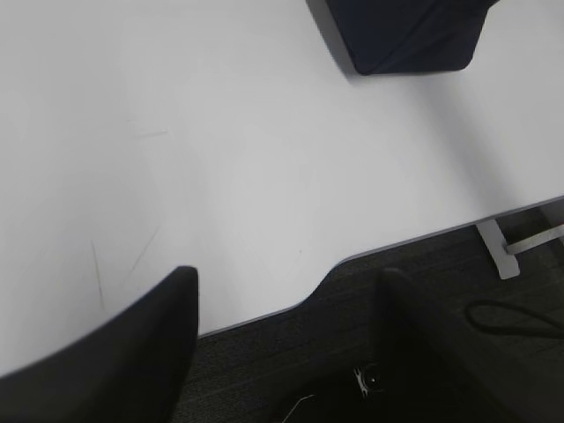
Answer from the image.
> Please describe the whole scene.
A white tabletop with a curved notch in its near edge fills most of the view, and a dark navy or black object sits on it near the top. Below the table edge is a dark floor, with a grey metal piece at the right and a dark loop near it. Blurry dark shapes stick into view from the bottom.
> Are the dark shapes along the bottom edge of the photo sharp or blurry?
Blurry and out of focus
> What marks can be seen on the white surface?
There are a few thin, faint scratch-like lines on it.
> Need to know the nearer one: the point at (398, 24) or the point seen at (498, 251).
the point at (398, 24)
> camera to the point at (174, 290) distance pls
9.9 cm
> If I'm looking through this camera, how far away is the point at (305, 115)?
41.6 cm
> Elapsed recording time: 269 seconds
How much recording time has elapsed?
The elapsed recording time is 269 seconds.
